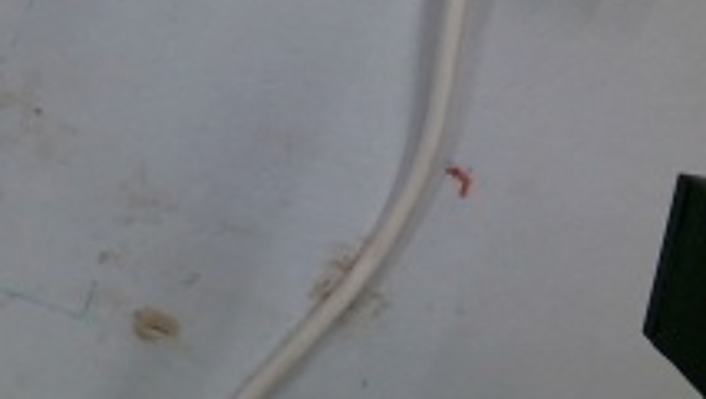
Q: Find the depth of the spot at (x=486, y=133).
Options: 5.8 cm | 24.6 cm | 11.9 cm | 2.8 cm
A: 24.6 cm
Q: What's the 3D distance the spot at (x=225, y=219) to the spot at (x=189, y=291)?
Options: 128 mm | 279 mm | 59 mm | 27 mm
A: 27 mm
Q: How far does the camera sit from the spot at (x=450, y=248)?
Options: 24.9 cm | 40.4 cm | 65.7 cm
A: 24.9 cm
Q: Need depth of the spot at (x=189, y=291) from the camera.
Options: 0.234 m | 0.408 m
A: 0.234 m
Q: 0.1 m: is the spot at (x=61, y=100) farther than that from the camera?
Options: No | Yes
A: Yes
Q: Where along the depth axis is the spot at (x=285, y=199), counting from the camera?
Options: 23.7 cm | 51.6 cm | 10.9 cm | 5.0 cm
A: 23.7 cm
